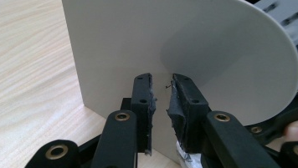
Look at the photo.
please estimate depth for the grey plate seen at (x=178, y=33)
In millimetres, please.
The camera is 94 millimetres from the grey plate seen at (x=178, y=33).
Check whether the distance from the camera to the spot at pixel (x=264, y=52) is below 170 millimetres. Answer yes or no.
yes
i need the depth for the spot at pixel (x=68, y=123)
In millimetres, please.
202 millimetres or so.
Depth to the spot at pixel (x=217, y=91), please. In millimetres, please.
Close to 98 millimetres.
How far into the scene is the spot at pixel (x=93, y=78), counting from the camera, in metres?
Roughly 0.175 metres.
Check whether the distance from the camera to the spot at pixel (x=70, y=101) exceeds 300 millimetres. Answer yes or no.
no
